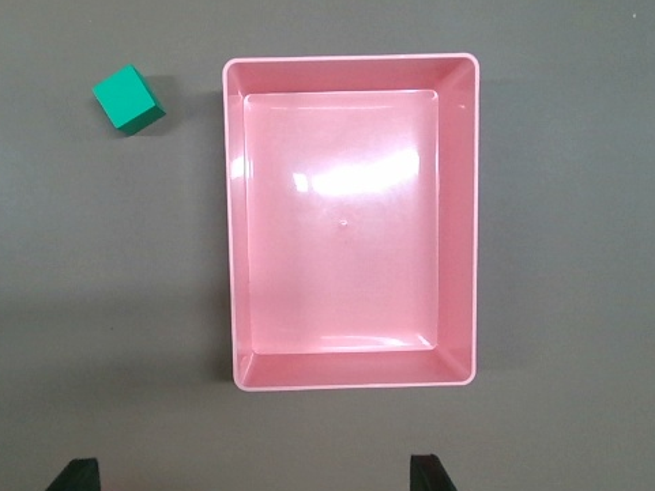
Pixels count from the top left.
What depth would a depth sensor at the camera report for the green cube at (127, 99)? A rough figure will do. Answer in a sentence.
In camera coordinates, the green cube at (127, 99) has a depth of 21 inches.

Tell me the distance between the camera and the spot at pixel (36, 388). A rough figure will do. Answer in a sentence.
The z-distance from the camera to the spot at pixel (36, 388) is 24 inches.

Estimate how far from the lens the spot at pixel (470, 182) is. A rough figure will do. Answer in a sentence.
The camera is separated from the spot at pixel (470, 182) by 21 inches.

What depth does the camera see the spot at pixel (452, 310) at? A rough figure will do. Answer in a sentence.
The distance from the camera to the spot at pixel (452, 310) is 23 inches.

